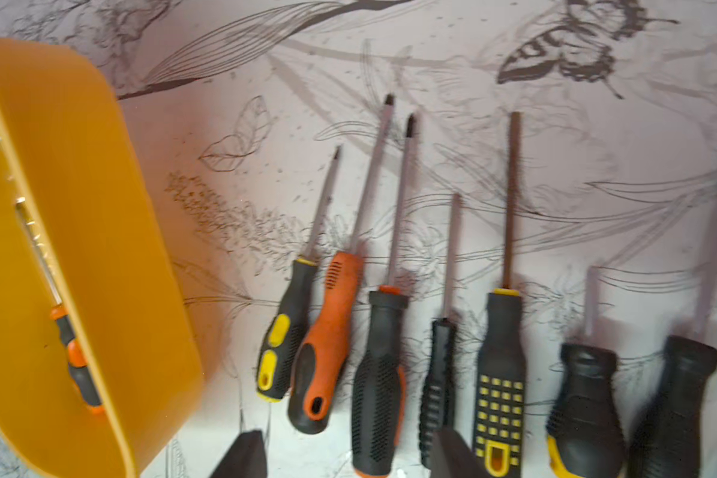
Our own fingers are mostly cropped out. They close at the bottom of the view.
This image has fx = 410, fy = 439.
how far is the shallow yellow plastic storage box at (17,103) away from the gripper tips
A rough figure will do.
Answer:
187 millimeters
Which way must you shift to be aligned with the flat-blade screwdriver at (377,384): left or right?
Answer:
right
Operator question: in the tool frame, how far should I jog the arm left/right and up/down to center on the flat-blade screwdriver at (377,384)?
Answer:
right by 16 millimeters, down by 84 millimeters
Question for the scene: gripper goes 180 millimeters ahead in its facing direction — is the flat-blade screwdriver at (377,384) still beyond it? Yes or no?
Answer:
no
